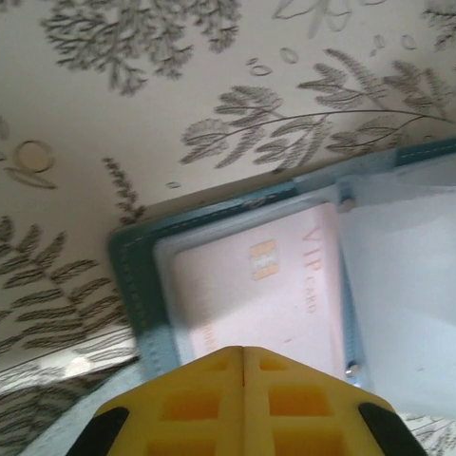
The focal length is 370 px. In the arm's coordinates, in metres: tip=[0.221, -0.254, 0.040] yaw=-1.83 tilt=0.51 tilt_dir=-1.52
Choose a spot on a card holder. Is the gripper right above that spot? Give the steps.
Card holder: at (133, 284)
Where the gripper would land: (206, 321)
Error right in the picture ≈ -0.020 m
Error up in the picture ≈ 0.016 m
Picture right, in the arm's axes = (cos(yaw), sin(yaw)) = (cos(-1.83), sin(-1.83)) = (-0.256, -0.967)
Picture up, in the arm's axes = (-sin(yaw), cos(yaw)) = (0.967, -0.256)
Move = error right * picture right + error up * picture up = -0.020 * (-0.256, -0.967) + 0.016 * (0.967, -0.256) = (0.021, 0.015) m
New position = tip + move = (0.221, -0.254) + (0.021, 0.015) = (0.242, -0.239) m
Distance to move = sqrt(0.021^2 + 0.015^2) = 0.026 m
Lined up (within 0.02 m)? 0.026 >= 0.02, so no
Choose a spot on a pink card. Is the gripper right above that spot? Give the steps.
Pink card: at (252, 284)
Where the gripper would land: (206, 321)
Error right in the picture ≈ 0.016 m
Error up in the picture ≈ 0.009 m
Picture right, in the arm's axes = (cos(yaw), sin(yaw)) = (cos(-1.83), sin(-1.83)) = (-0.256, -0.967)
Picture up, in the arm's axes = (-sin(yaw), cos(yaw)) = (0.967, -0.256)
Move = error right * picture right + error up * picture up = 0.016 * (-0.256, -0.967) + 0.009 * (0.967, -0.256) = (0.005, -0.018) m
New position = tip + move = (0.221, -0.254) + (0.005, -0.018) = (0.226, -0.272) m
Distance to move = sqrt(0.005^2 + (-0.018)^2) = 0.019 m
Lined up (within 0.02 m)? 0.019 < 0.02, so yes
